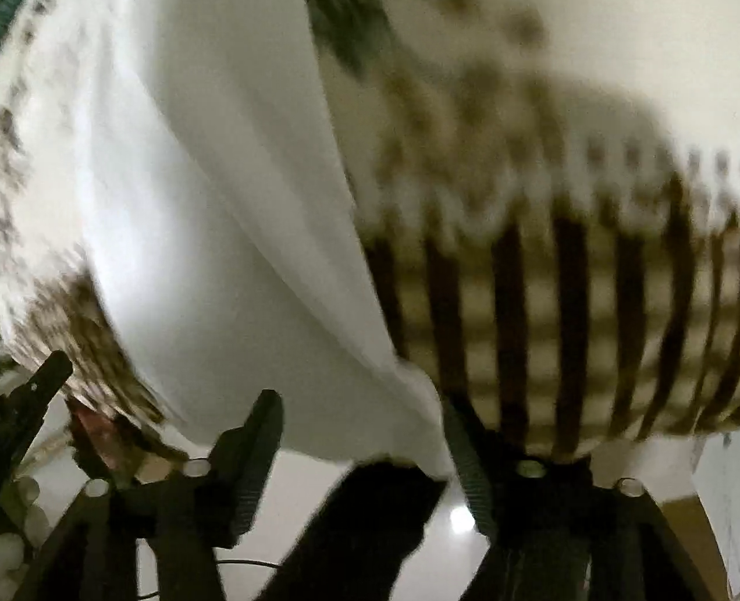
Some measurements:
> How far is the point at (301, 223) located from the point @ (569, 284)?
It comes to 145 mm.
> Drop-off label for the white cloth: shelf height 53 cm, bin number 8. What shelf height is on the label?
The label gives a shelf height of 53 cm.
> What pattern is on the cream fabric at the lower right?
dark brown stripes
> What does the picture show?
A dark gripper is close to a plain white cloth and a cream fabric with brown patterns.
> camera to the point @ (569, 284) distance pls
Roughly 161 mm from the viewpoint.
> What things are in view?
black gripper fingers, plain white cloth, patterned cream fabric, dark cable, bright light
